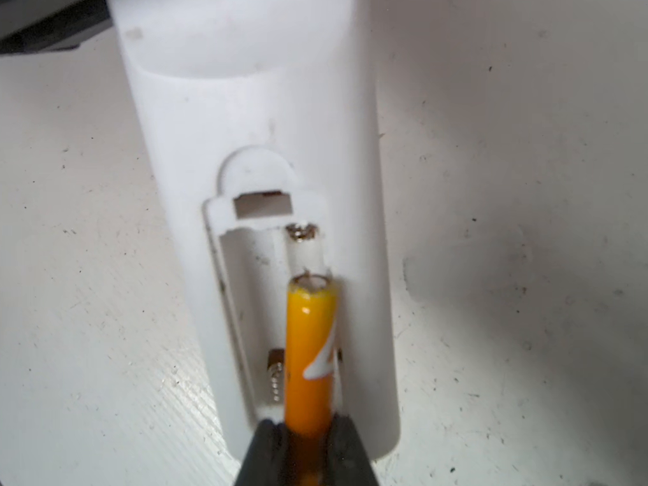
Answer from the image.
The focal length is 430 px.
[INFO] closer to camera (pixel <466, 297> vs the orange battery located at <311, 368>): the orange battery located at <311, 368>
